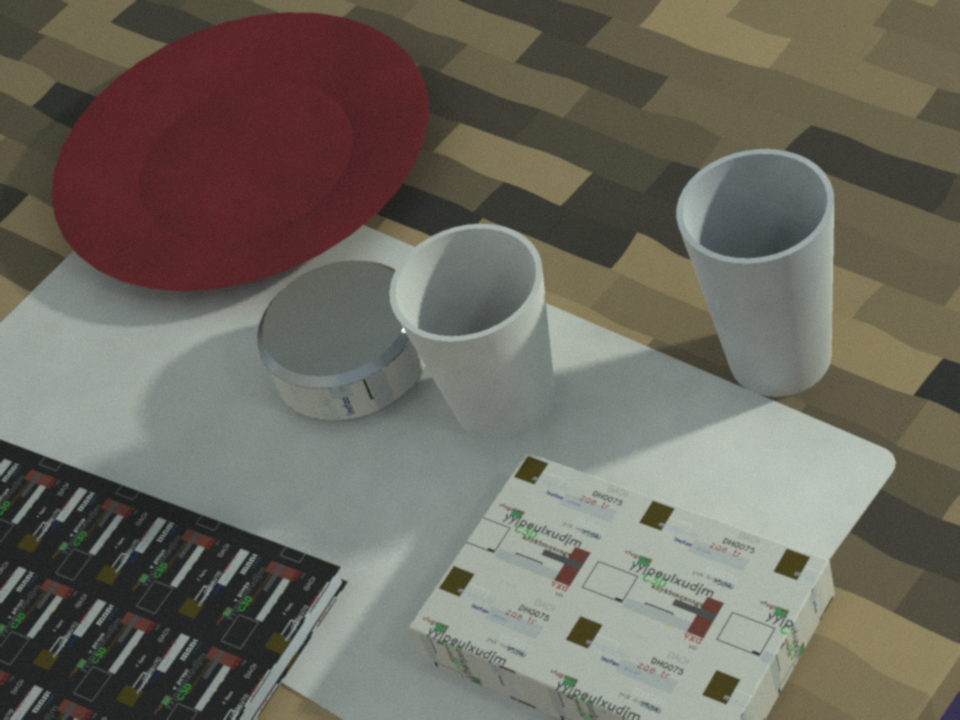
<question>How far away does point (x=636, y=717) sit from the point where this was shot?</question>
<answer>854 millimetres</answer>
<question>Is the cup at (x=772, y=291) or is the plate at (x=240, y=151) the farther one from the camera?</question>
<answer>the plate</answer>
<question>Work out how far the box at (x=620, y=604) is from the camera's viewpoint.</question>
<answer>892 millimetres</answer>
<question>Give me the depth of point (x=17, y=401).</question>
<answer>1093 millimetres</answer>
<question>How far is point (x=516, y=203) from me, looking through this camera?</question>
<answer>1108 millimetres</answer>
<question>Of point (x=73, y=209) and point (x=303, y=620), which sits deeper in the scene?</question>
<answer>point (x=73, y=209)</answer>
